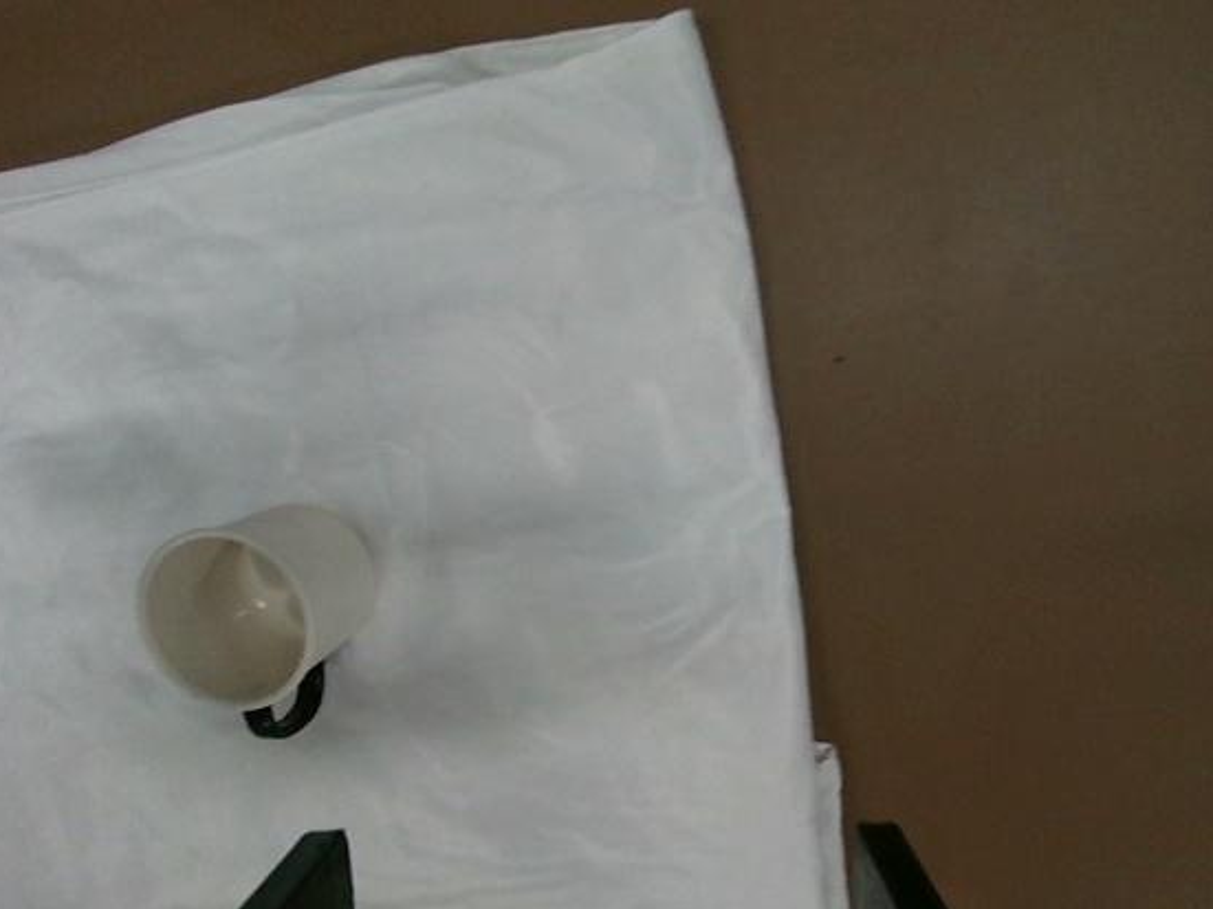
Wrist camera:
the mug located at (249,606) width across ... 102 mm
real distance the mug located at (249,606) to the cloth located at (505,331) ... 219 mm
